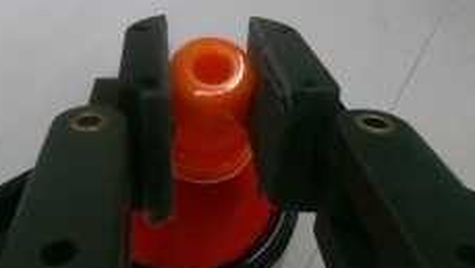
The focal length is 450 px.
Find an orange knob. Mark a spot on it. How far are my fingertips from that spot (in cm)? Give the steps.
Where the fingertips would meet: pixel (196, 80), depth ≈ 10.8 cm
Orange knob: pixel (210, 65), depth ≈ 10.0 cm
Forward = object depth − fingertip depth = 10.0 − 10.8 = -0.8 cm
Right of the fingertips ≈ 0.3 cm
Down from the fingertips ≈ -0.3 cm
Straight-line distance = √(forward² + right² + down²) = √((-0.8)² + 0.3² + (-0.3)²) = 0.9 cm
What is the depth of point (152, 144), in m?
0.078
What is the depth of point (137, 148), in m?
0.079
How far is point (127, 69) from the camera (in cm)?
8.3
